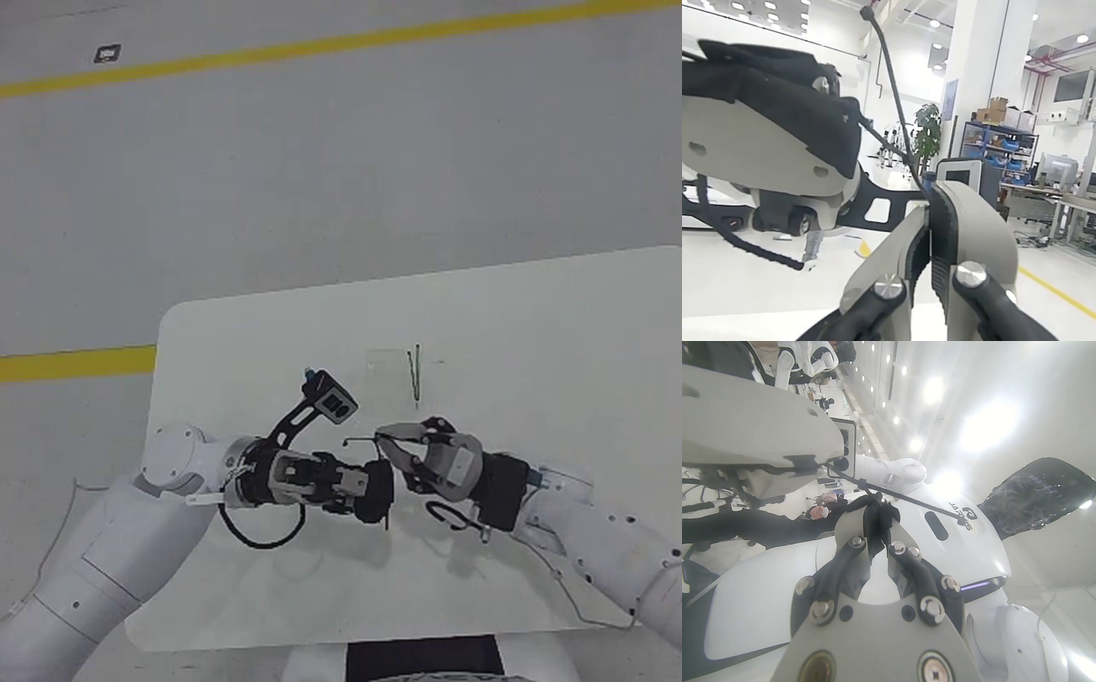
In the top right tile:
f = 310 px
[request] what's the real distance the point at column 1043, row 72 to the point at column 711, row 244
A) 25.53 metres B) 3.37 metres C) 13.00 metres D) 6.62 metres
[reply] D
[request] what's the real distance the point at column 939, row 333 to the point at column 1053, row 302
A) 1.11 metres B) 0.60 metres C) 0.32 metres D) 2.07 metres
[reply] D
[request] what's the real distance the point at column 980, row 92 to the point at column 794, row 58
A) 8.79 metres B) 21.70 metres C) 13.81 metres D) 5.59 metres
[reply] D
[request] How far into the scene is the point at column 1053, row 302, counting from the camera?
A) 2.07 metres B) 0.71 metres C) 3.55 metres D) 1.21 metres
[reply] A
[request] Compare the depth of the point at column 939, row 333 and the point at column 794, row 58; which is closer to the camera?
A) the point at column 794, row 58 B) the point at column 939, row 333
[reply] A
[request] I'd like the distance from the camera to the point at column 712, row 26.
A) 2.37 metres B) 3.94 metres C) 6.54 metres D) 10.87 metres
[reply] C
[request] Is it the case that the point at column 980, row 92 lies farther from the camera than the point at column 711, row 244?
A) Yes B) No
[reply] A
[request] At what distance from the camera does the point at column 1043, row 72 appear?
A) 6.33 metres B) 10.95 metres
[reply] A
